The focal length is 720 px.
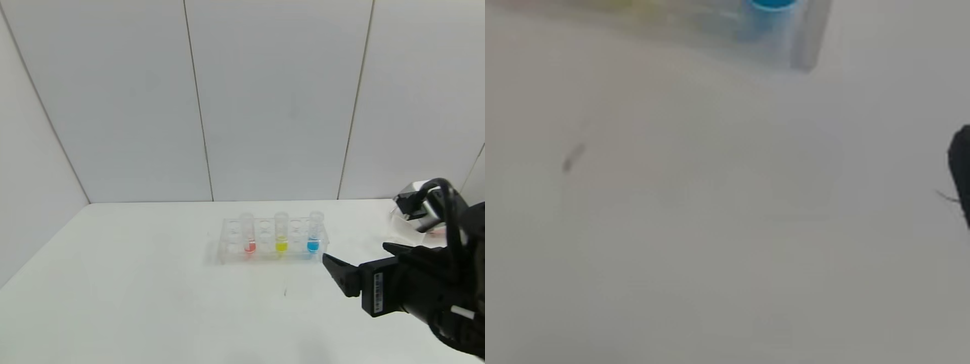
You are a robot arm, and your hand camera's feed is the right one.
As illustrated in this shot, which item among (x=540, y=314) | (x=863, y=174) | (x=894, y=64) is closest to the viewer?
(x=540, y=314)

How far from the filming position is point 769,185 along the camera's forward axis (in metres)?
0.334

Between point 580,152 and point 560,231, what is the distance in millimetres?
41

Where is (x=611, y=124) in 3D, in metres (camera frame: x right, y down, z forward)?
(-0.057, -0.028, 0.343)

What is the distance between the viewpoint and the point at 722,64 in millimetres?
359

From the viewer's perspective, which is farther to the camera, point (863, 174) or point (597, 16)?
point (597, 16)

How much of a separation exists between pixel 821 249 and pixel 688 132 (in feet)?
0.270

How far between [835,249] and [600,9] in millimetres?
172

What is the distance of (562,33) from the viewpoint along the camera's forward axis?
363 mm

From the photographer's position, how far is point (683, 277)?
314mm

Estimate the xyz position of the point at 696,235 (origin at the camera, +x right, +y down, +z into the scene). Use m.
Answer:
(-0.015, 0.024, 0.323)

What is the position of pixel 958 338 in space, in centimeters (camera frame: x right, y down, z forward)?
(9.3, 6.5, 31.0)

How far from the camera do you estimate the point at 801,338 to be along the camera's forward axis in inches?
12.07

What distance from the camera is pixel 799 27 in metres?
0.367

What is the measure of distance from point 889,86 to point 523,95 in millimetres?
180

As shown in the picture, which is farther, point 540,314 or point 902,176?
point 902,176

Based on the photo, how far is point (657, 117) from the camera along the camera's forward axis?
345 millimetres

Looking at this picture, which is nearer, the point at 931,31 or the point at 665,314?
the point at 665,314

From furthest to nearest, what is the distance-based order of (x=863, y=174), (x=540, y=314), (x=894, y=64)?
(x=894, y=64) > (x=863, y=174) > (x=540, y=314)

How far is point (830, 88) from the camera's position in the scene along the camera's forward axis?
35.6 centimetres

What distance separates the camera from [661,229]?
32.3cm

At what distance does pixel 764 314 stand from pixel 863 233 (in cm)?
5.8
